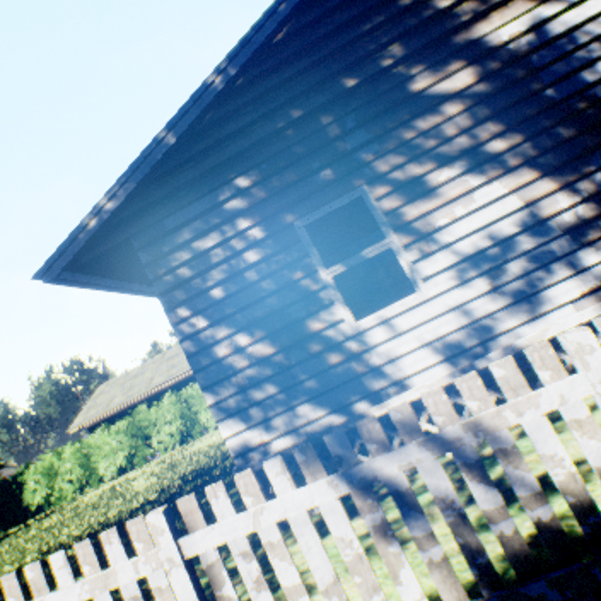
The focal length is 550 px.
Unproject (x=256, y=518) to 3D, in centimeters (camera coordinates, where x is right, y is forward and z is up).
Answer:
(-27, 316, -121)

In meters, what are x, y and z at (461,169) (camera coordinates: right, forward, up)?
(1.91, 7.05, 1.62)

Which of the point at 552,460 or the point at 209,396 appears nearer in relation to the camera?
the point at 552,460

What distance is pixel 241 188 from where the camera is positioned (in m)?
7.27

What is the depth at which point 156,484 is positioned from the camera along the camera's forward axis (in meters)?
17.3

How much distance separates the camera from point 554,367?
10.2ft

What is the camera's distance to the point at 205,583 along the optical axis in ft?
21.3

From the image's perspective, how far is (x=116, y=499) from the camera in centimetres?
1847

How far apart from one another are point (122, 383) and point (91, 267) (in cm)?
3018

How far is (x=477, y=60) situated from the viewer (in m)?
7.08

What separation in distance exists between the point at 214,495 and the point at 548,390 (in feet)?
6.16

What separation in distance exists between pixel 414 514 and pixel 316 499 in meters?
0.51

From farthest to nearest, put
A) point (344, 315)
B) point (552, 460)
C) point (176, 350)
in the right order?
point (176, 350) → point (344, 315) → point (552, 460)

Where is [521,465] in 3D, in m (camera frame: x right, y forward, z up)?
(1.09, 3.09, -0.83)

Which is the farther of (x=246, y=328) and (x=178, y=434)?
(x=178, y=434)

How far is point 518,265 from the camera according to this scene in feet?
22.8

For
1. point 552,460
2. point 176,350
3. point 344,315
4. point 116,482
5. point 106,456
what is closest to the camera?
point 552,460

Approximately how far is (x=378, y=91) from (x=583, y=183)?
261 cm

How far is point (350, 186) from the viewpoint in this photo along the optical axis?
7.15 metres

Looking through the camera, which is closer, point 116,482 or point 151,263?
point 151,263

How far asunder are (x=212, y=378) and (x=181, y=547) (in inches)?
160

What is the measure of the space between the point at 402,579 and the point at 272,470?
850 mm

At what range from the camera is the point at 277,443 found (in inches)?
280
